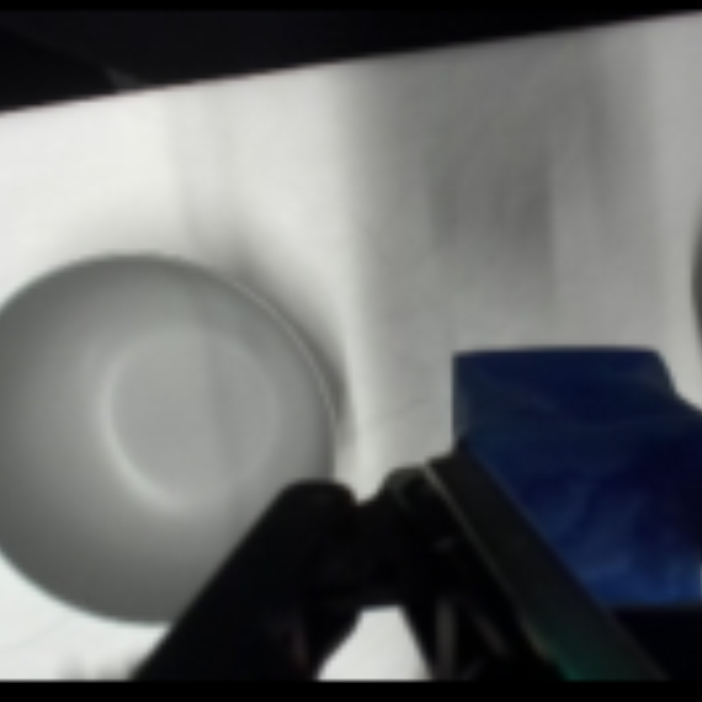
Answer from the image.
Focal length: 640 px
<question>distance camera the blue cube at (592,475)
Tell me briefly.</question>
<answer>Maybe 11.7 centimeters.</answer>
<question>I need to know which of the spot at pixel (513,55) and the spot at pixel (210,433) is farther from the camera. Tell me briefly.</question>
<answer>Probably the spot at pixel (210,433).</answer>
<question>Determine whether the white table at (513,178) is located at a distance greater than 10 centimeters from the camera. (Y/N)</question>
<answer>Y</answer>
